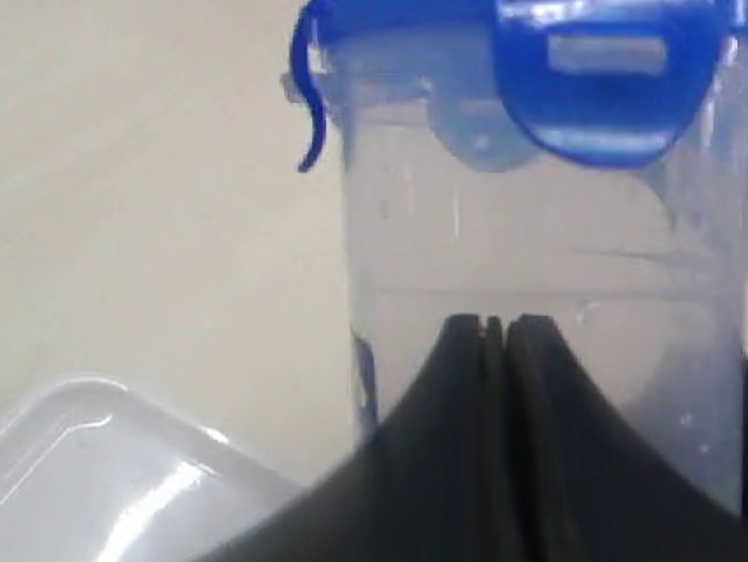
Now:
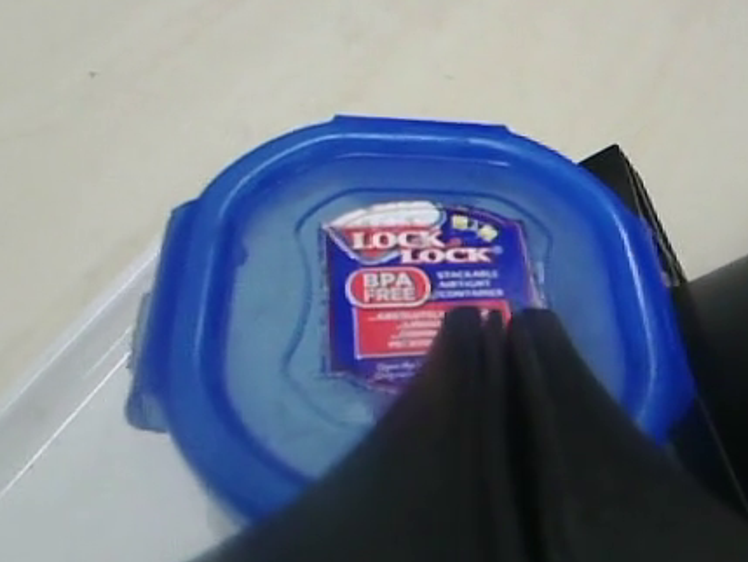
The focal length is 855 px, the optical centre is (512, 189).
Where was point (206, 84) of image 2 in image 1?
[73, 303]
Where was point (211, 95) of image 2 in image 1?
[78, 313]
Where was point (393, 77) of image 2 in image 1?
[245, 302]
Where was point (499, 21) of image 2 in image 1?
[336, 256]
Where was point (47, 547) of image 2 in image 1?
out of view
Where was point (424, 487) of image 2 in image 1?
on the gripper
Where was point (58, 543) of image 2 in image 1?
out of view
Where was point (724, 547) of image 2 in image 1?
on the gripper
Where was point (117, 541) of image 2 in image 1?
out of view
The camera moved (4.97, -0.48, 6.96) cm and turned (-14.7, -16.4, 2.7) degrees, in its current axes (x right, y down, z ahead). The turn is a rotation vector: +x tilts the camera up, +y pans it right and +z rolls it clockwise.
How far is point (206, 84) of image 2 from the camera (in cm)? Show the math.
In image 1: (73, 303)
Lens distortion: small
Without the rotation = (73, 303) rotated by (14.7, 16.4, -2.7) degrees = (351, 94)
Parallax in x = 351 - 206 = 145 px
Pixels from centre = 351 - 512 = -161 px
Depth = (focal length * move right - pixels from centre * move ahead) / parallax = (855 * 4.97 - (-161) * 6.96) / 145 = (4249.35 - (-1120.56)) / 145 = 5369.91 / 145 = 37.0 cm
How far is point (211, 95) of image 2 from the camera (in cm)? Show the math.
In image 1: (78, 313)
Lens distortion: small
Without the rotation = (78, 313) rotated by (14.7, 16.4, -2.7) degrees = (356, 103)
Parallax in x = 356 - 211 = 145 px
Pixels from centre = 356 - 512 = -156 px
Depth = (focal length * move right - pixels from centre * move ahead) / parallax = (855 * 4.97 - (-156) * 6.96) / 145 = (4249.35 - (-1085.76)) / 145 = 5335.11 / 145 = 36.8 cm
